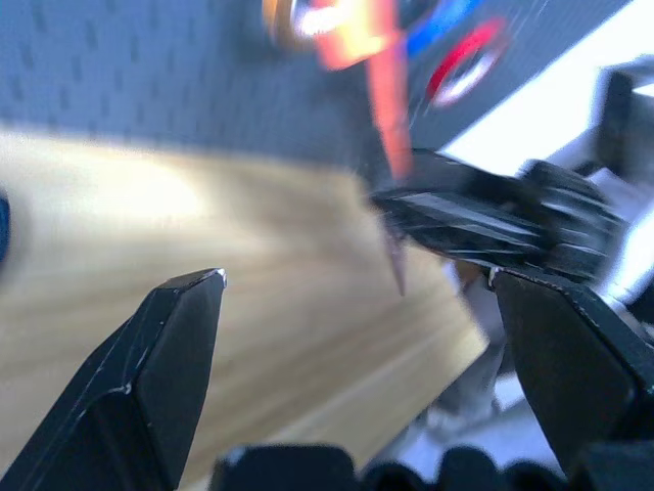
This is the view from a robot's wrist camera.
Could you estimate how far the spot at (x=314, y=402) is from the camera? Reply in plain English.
Approximately 12.6 in.
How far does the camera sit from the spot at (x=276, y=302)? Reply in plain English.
It's roughly 13.7 in from the lens.
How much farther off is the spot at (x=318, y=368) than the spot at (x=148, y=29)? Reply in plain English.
4.2 in, approximately.
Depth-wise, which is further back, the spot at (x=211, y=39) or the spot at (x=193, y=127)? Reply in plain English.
That's the spot at (x=193, y=127).
